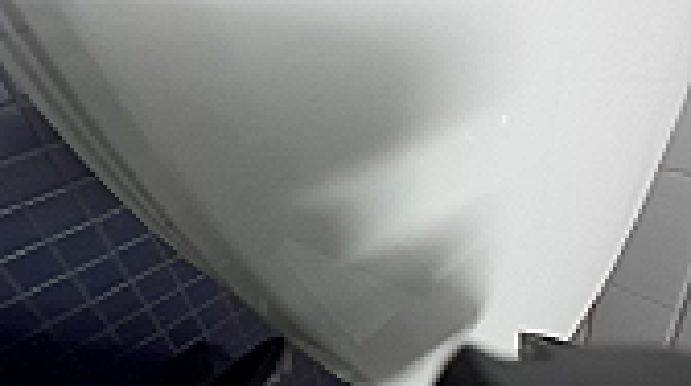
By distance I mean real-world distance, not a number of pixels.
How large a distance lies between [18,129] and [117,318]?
0.912 feet

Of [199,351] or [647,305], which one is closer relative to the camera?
[647,305]

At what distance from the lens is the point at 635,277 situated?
0.405 m

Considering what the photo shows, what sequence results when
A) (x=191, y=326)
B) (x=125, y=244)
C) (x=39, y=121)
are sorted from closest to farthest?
1. (x=39, y=121)
2. (x=125, y=244)
3. (x=191, y=326)

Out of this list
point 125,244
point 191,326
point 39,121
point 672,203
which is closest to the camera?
point 672,203

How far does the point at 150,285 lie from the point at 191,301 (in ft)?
0.242

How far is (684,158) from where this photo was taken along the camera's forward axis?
32.3 centimetres

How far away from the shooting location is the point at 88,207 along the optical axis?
0.473 metres

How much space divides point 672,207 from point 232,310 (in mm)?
612

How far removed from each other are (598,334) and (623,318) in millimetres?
50

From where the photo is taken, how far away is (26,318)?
0.461 m

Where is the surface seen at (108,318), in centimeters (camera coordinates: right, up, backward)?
(-32.6, -16.4, -52.2)

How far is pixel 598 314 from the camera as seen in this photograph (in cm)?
46.4

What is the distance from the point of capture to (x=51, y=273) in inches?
18.34

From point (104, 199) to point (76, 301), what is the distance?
14.5 cm

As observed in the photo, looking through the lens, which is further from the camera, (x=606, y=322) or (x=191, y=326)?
(x=191, y=326)

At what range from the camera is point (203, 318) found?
24.29 inches

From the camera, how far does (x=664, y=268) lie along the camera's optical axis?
1.238ft

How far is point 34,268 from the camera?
454 mm

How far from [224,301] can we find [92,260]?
0.212 metres

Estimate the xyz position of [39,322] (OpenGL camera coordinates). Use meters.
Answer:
(-0.383, -0.153, -0.471)

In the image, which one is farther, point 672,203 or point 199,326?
point 199,326

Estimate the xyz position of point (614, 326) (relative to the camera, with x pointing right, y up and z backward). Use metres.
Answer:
(0.340, -0.153, -0.453)
